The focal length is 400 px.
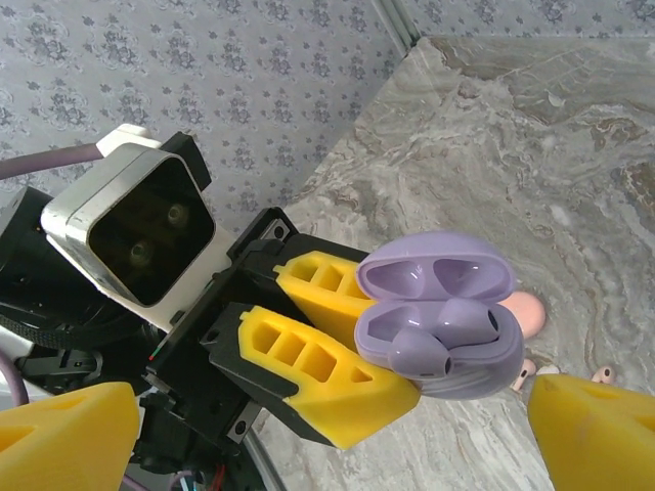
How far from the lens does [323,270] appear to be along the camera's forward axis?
15.3 cm

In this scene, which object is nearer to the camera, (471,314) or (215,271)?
(471,314)

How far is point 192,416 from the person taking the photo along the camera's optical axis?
159mm

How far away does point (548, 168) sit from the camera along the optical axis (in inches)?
19.09

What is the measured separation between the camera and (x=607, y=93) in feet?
1.601

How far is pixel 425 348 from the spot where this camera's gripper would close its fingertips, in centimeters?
3.0

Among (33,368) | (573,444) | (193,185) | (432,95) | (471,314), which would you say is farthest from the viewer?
(432,95)

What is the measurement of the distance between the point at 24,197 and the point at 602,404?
0.750 ft

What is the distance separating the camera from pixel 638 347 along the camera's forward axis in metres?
0.349

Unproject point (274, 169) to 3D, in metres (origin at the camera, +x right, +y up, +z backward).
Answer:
(-0.108, 0.153, -0.798)

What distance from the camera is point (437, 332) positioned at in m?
0.110

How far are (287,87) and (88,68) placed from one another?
0.322 meters

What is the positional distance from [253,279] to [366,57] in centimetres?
76.4

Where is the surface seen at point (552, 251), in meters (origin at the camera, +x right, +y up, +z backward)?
(0.244, -0.006, -0.434)

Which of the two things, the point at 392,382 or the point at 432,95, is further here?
the point at 432,95

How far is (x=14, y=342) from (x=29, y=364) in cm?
1.7

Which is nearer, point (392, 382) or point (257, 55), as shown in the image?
point (392, 382)

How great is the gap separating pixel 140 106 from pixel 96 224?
60.0 cm

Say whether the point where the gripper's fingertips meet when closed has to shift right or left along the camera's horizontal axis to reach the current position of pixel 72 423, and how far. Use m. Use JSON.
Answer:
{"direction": "left", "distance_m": 0.048}

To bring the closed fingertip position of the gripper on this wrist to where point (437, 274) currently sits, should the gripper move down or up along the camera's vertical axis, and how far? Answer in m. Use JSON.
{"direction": "up", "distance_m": 0.027}

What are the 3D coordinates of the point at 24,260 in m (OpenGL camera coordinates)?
(-0.136, -0.006, -0.177)

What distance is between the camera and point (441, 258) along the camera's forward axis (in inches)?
4.52

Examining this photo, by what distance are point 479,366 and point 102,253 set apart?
0.111 metres

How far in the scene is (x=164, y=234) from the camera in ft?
0.445

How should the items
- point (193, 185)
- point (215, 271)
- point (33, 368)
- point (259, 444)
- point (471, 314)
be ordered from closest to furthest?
point (471, 314) → point (193, 185) → point (215, 271) → point (33, 368) → point (259, 444)

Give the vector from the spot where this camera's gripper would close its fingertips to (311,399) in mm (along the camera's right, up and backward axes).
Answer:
(-6, -11, -27)

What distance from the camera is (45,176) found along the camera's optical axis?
1.909 feet
